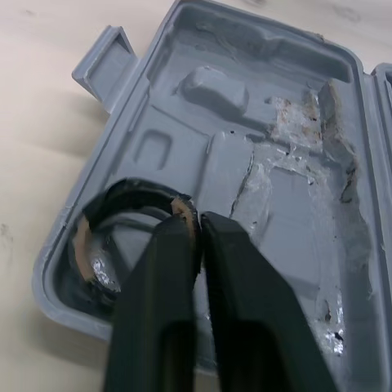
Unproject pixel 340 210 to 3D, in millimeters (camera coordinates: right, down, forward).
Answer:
(64, 6, 148)

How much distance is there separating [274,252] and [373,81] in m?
0.137

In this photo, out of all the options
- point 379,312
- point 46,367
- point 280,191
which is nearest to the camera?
point 46,367

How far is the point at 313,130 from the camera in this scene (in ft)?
0.579

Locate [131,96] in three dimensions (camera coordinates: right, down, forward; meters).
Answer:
(-0.029, -0.044, 0.139)

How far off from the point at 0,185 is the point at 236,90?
0.389 feet

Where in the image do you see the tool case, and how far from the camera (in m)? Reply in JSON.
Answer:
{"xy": [281, 122], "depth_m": 0.173}

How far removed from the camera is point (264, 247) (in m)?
0.127

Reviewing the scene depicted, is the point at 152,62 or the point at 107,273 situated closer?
the point at 107,273

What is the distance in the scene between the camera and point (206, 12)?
0.188 metres

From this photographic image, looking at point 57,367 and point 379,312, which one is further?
point 379,312

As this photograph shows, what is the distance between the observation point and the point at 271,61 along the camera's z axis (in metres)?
0.205

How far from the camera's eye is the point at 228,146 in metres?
0.151

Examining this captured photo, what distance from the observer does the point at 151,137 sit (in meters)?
0.142

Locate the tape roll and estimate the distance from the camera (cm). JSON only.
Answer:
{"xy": [122, 192], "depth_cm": 10.8}

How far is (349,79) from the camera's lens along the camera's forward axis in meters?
0.195

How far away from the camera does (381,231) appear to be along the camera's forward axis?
0.444ft

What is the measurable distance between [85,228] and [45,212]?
3.4 cm

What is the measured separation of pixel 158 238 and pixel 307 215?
82 mm
